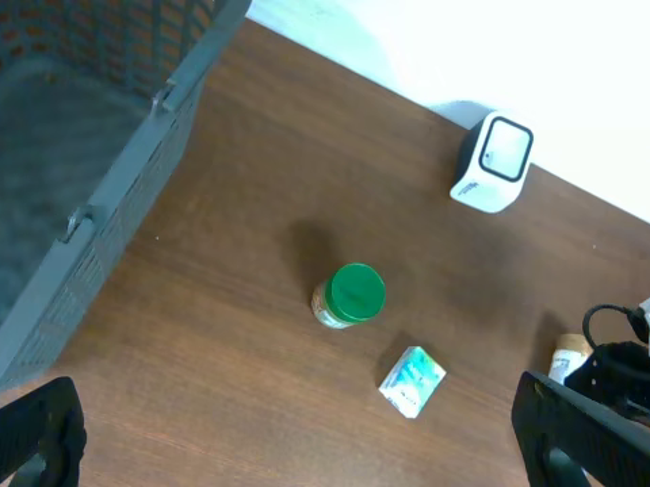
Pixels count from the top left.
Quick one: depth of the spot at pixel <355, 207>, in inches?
25.1 in or so.
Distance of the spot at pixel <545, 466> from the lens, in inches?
Its depth is about 3.3 in.
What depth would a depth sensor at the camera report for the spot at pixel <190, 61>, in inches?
That's 12.0 in.
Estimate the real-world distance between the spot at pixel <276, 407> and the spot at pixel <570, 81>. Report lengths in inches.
Estimated: 23.2 in.
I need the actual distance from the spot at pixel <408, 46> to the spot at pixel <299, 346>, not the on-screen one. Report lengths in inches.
It's about 18.0 in.
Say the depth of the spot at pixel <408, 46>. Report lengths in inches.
I'd estimate 25.7 in.
